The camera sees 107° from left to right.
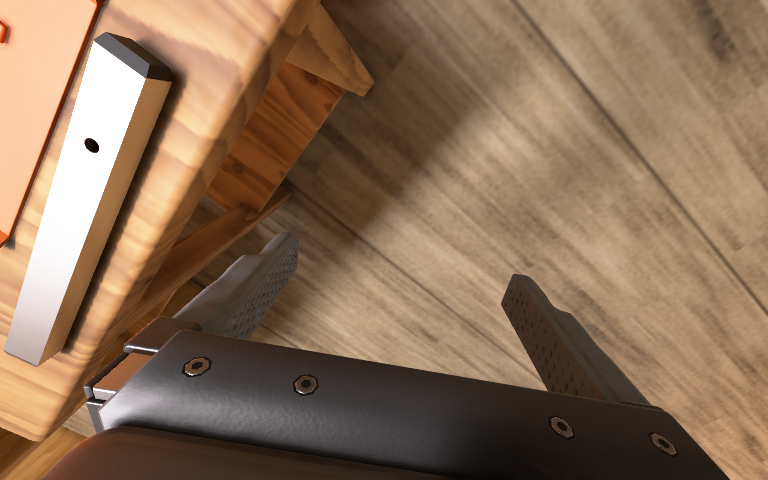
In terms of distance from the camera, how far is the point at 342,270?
1.052 m

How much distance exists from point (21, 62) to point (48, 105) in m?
0.021

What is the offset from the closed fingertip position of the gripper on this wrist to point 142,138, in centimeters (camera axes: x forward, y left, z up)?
(1.1, 14.6, 7.3)

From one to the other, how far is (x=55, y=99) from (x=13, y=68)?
2.2cm

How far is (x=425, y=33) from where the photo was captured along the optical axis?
75.3 cm

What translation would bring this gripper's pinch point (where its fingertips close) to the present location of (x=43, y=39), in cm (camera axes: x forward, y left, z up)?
(-0.5, 18.4, 11.8)

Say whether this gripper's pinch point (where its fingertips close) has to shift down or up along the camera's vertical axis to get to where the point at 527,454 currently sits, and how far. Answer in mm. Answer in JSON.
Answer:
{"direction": "down", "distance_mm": 21}

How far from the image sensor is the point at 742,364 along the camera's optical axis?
115.1 cm

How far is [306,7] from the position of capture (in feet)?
0.497

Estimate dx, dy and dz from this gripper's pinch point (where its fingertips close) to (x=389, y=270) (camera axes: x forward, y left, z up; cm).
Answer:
(89.3, -1.0, -9.5)

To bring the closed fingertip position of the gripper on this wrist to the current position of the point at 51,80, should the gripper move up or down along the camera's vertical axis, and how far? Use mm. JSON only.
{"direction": "up", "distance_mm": 101}

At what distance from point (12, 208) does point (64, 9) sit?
0.132 m

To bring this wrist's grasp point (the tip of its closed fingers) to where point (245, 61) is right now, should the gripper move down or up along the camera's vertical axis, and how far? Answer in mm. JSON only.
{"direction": "up", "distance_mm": 109}

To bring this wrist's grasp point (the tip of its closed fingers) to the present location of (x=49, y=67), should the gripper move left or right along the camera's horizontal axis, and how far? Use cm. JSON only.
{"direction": "left", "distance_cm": 18.6}

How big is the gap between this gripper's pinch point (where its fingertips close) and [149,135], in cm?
16.4

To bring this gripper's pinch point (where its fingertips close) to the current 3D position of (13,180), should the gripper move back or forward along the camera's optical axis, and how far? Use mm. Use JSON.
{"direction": "forward", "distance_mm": 26}

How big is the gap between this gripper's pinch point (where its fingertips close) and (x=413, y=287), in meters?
0.937

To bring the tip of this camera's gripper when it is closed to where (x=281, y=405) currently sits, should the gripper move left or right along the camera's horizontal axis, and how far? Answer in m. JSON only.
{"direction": "left", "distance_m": 0.028}

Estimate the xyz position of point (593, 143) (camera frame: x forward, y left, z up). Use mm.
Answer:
(844, -614, 283)

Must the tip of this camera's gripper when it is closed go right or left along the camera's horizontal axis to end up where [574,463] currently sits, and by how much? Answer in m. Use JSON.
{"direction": "right", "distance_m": 0.023}
